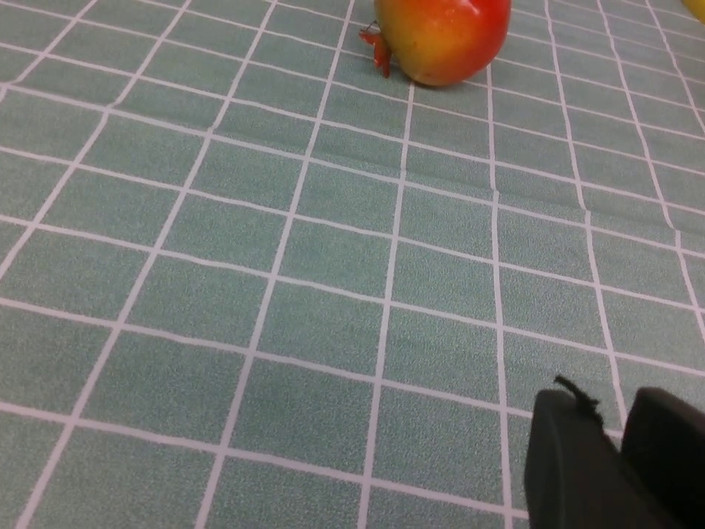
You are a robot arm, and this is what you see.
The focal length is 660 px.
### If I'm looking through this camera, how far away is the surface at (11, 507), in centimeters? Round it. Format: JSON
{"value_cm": 19}

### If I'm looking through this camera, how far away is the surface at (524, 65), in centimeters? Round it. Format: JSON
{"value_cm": 45}

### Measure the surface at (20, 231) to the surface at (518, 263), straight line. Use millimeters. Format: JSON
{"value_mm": 212}

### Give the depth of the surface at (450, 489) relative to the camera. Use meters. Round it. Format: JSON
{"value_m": 0.22}

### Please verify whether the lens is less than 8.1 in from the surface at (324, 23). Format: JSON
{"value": false}

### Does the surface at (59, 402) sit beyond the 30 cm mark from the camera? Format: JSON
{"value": false}

